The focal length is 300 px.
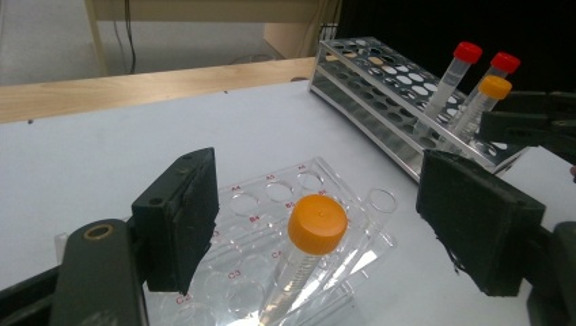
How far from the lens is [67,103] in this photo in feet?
1.09

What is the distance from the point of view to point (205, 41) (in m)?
2.14

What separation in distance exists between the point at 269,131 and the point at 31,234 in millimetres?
225

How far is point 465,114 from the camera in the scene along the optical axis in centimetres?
26.3

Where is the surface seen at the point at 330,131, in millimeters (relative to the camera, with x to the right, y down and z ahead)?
(53, -40, 364)

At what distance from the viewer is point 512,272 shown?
0.227 feet

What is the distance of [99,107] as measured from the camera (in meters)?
0.34

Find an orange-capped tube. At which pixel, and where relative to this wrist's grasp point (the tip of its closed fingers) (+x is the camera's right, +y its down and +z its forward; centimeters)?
(317, 223), offset (0.1, 1.4, -0.8)

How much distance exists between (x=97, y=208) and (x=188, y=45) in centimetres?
207.6

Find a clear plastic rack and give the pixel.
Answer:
(272, 194)

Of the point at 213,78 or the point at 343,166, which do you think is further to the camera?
the point at 213,78

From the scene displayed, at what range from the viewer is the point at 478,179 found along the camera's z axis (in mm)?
76

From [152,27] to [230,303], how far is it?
243.6 centimetres

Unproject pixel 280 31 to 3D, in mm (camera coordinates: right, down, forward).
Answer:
(-54, -971, 2174)

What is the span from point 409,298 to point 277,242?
134 mm

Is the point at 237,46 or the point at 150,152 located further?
the point at 237,46

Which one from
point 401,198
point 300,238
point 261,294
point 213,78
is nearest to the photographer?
point 300,238

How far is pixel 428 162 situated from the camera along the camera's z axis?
0.10 m

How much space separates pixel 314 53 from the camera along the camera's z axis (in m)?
1.90
